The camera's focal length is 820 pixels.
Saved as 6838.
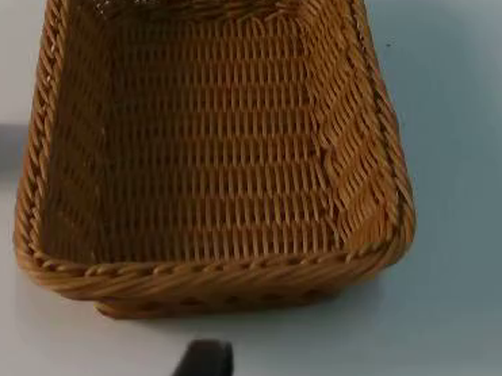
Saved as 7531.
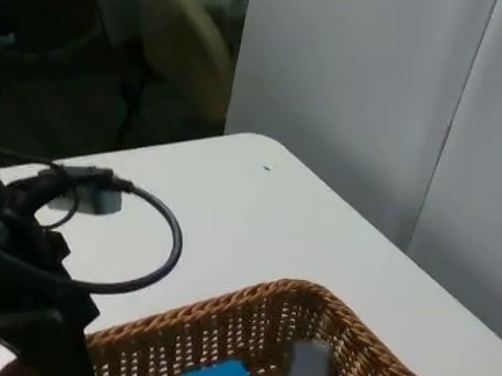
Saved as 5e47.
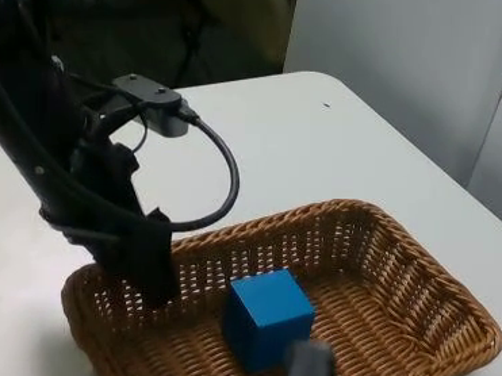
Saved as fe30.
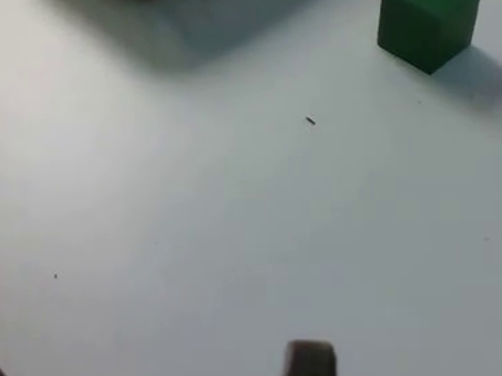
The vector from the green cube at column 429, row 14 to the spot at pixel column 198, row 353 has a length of 28 cm.
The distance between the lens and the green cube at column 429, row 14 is 55 cm.
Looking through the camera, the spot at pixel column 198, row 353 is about 44 cm away.
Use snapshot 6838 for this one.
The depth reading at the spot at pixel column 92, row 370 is 43 cm.
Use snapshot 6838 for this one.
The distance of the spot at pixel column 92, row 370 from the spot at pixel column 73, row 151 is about 12 cm.
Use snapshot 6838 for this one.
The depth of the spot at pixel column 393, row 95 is 56 cm.
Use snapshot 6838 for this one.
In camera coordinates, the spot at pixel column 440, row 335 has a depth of 44 cm.
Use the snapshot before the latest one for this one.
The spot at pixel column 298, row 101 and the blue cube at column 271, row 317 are 44 cm apart.
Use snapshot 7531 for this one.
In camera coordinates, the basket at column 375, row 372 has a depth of 64 cm.
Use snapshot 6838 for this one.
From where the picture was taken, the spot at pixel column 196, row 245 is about 47 cm away.
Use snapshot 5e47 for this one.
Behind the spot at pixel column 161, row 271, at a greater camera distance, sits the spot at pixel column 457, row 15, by 34 cm.
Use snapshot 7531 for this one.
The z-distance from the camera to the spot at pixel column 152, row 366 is 62 cm.
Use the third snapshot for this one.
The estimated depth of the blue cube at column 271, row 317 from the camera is 60 cm.
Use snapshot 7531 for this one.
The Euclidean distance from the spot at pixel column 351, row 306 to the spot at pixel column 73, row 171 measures 34 cm.
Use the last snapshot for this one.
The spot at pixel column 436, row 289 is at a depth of 46 cm.
